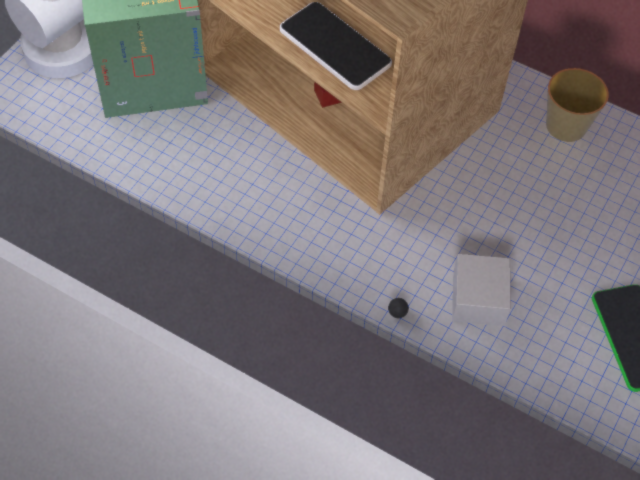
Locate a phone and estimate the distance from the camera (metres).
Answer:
(336, 45), 1.529 metres

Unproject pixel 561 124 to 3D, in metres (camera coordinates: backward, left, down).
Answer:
(-1.660, -0.361, -0.173)

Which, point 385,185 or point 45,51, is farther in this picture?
point 45,51

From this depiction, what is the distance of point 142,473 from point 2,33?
5.786 ft

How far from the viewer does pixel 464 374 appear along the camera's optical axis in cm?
149.4

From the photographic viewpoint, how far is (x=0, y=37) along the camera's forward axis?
9.827 ft

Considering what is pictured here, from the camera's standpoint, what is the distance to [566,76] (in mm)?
1676

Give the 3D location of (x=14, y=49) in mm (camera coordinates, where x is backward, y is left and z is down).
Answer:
(-1769, 487, -304)

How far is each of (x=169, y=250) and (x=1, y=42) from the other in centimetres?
82.0

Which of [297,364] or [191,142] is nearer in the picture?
[191,142]

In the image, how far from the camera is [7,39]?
299.2cm

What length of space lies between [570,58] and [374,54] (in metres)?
0.63

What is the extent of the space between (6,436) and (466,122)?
95.2 cm

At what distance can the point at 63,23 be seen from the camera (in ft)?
5.44

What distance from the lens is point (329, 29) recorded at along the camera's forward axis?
1.54 m

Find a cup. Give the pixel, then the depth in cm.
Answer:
(574, 98), 170.8 cm

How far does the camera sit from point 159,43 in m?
1.59

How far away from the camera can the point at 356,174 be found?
1.65 m
